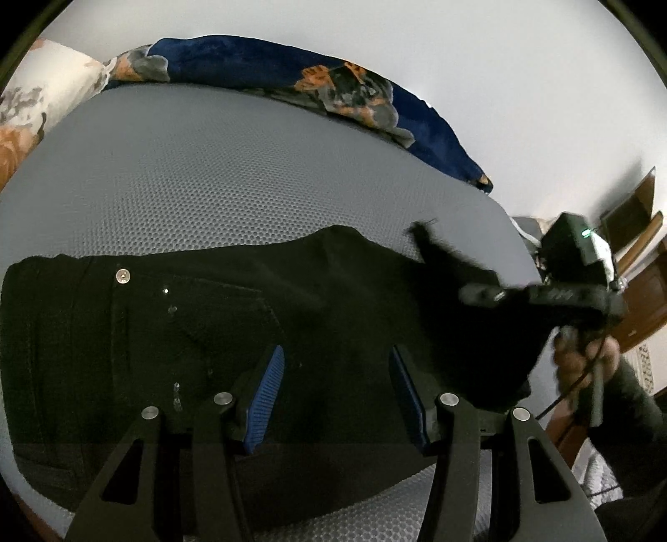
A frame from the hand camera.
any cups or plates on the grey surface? No, there are no cups or plates on it.
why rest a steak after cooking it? So it keeps more of its juices
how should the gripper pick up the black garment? Pinch a fold of the fabric gently and lift slowly so it doesn't snag or drag.
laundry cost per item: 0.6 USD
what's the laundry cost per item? It's 0.6 USD per item.
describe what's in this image A pair of black gripper jaws with blue pads is over a black garment on a grey textured surface, with blue floral fabric along the far edge and a hand holding another black device at right.
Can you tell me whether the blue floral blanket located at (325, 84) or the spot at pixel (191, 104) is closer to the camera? spot at pixel (191, 104)
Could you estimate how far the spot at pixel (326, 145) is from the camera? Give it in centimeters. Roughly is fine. 37
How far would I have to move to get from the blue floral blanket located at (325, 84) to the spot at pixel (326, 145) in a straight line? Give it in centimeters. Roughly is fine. 15
